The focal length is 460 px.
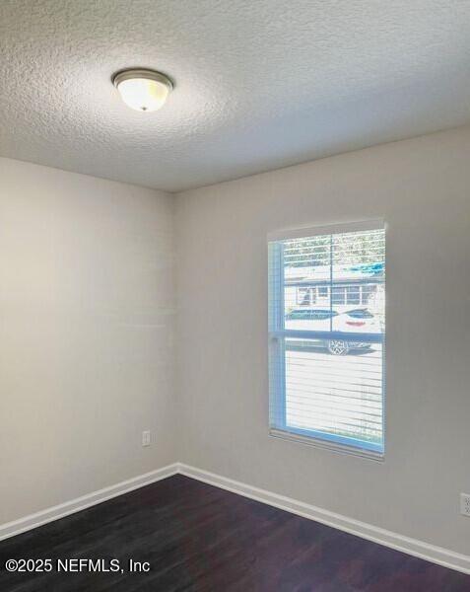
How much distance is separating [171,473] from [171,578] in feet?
4.96

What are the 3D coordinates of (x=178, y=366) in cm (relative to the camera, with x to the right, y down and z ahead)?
(-50, 63, 409)

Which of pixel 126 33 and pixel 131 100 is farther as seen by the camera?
pixel 131 100

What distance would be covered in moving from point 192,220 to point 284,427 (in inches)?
73.7

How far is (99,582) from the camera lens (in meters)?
2.49

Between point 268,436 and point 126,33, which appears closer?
point 126,33

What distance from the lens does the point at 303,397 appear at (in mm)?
3256

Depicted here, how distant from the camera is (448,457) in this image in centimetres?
260

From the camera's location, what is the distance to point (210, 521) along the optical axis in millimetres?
3133

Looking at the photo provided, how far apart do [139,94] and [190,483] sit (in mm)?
3027

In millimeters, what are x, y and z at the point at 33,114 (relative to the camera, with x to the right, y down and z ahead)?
(-1026, -918, 2330)

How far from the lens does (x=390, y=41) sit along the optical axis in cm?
169

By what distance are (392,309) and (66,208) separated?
7.76ft

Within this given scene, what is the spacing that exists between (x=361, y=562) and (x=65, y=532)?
1876 mm

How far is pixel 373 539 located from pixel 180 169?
2.77 m

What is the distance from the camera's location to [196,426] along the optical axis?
13.0 ft

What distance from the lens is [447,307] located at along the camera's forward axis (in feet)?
8.52

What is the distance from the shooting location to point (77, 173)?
11.1 feet

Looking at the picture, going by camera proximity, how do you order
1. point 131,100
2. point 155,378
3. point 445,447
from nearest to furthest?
point 131,100
point 445,447
point 155,378

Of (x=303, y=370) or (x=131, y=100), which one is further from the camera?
(x=303, y=370)

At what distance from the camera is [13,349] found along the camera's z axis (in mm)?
3041

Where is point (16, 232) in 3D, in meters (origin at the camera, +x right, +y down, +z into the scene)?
(-1.46, -0.42, 3.06)

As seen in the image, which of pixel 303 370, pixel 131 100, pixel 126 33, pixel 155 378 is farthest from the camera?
pixel 155 378
